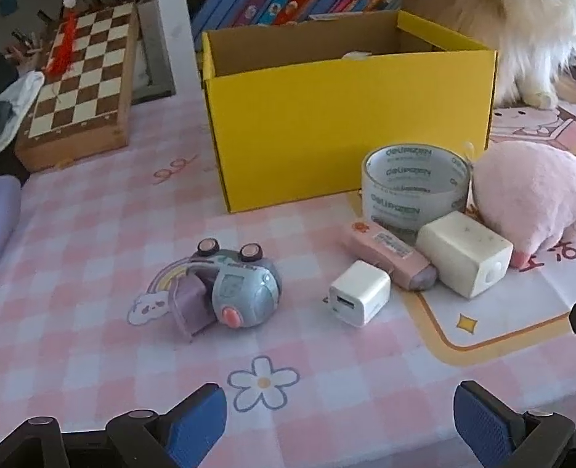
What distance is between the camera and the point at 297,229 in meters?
0.355

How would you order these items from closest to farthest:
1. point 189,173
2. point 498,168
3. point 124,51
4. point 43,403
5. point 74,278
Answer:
1. point 43,403
2. point 498,168
3. point 74,278
4. point 189,173
5. point 124,51

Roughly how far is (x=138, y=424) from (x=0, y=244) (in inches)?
14.88

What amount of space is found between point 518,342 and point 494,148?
14.1cm

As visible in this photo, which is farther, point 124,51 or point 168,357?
point 124,51

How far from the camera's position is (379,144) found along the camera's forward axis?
0.366 metres

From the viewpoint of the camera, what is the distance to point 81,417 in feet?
0.779

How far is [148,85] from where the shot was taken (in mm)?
724

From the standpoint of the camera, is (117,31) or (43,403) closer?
(43,403)

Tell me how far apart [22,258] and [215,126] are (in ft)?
0.718

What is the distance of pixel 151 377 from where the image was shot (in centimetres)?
25.7

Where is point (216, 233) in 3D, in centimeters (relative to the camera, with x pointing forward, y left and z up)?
(36.5, 5.7, 0.1)

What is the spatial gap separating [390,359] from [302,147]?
183 mm

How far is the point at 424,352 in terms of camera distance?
0.813 ft

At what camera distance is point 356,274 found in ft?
0.889

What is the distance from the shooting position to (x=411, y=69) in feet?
1.086

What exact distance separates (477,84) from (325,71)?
0.437ft

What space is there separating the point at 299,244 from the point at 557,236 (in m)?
0.190

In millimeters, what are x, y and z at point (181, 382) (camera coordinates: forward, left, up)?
(252, 63, -84)

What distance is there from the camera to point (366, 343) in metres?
0.260

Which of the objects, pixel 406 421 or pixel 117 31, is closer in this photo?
pixel 406 421

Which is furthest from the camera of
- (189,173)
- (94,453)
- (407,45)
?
(407,45)

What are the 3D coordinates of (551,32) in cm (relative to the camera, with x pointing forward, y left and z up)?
(42.5, -28.8, 23.9)
